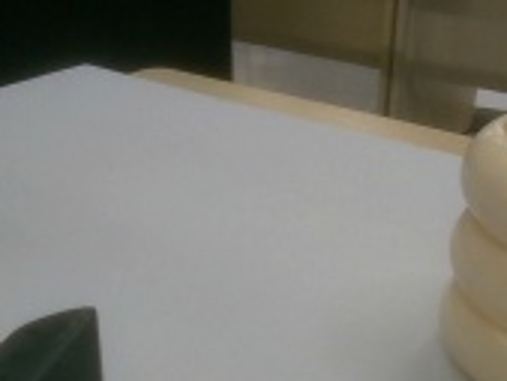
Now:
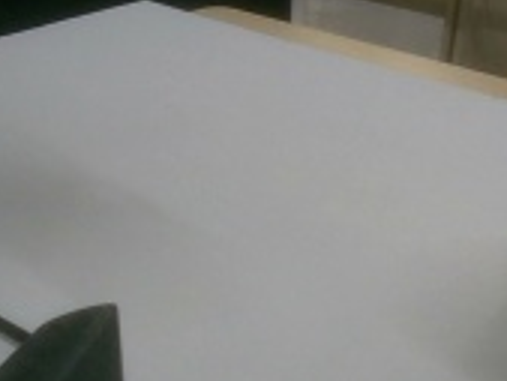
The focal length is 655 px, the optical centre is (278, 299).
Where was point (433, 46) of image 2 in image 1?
[371, 96]
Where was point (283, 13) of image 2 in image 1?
[224, 73]
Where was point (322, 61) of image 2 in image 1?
[257, 118]
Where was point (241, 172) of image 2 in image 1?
[181, 227]
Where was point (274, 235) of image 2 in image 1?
[213, 286]
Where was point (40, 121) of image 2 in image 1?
out of view
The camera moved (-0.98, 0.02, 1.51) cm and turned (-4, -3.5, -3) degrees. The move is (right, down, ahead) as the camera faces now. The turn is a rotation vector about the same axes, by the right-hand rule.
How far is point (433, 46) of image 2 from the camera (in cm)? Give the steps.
In image 1: (371, 96)
Lens distortion: small
With the camera's turn undone = (371, 96) rotated by (4, 3.5, 3) degrees = (427, 49)
Shift in x = 427 − 433 = -6 px, too small to triangulate
Depth ≈ 139.5 cm
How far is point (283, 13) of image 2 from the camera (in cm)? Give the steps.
In image 1: (224, 73)
Lens distortion: small
With the camera's turn undone = (224, 73) rotated by (4, 3.5, 3) degrees = (277, 20)
Shift in y = 20 − 13 = 7 px, too small to triangulate
Depth ≈ 111.8 cm
